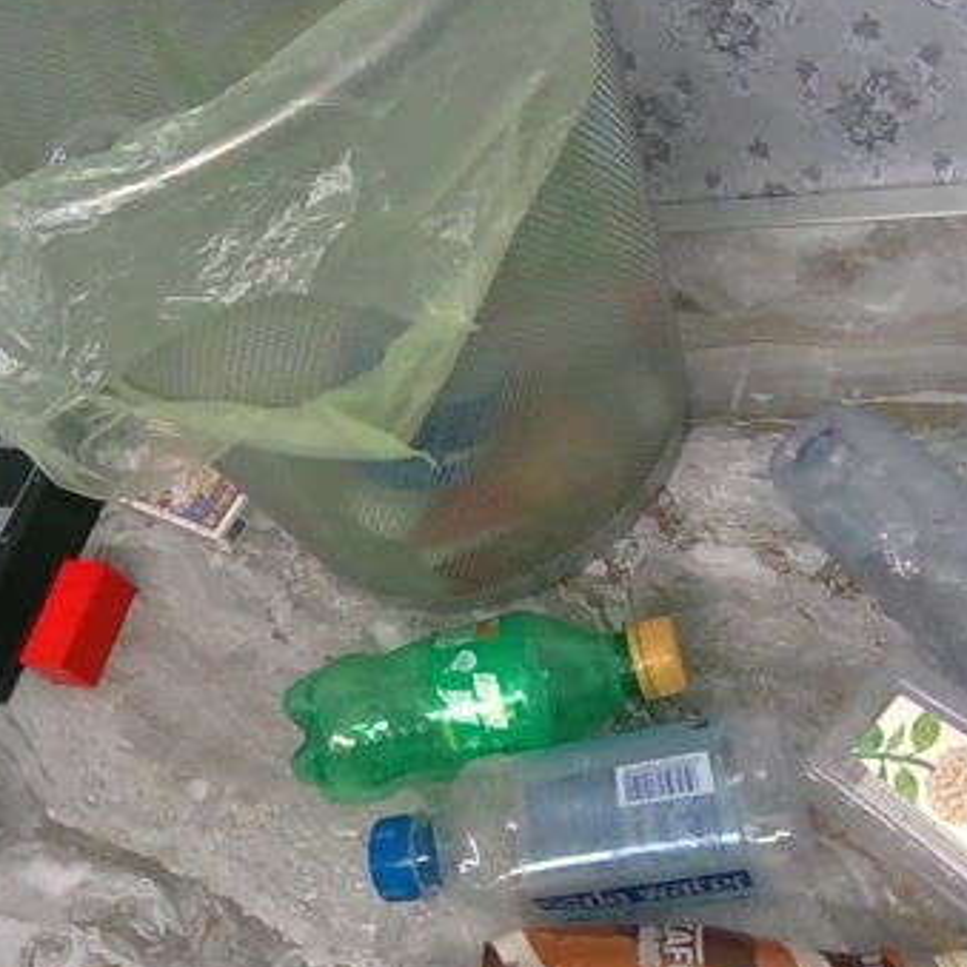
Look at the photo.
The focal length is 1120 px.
Q: With 12 o'clock as straight ahead, which is closer to the direction of the blue-capped bottle at (668, 820) for a viewer at the camera looking where it looks: 9 o'clock or 3 o'clock?
A: 3 o'clock.
Q: If someone wants to set a spoon beside the blue-capped bottle at (668, 820) on the same side as the gripper, which side, right or left, in the camera's view should they use?
A: Left.
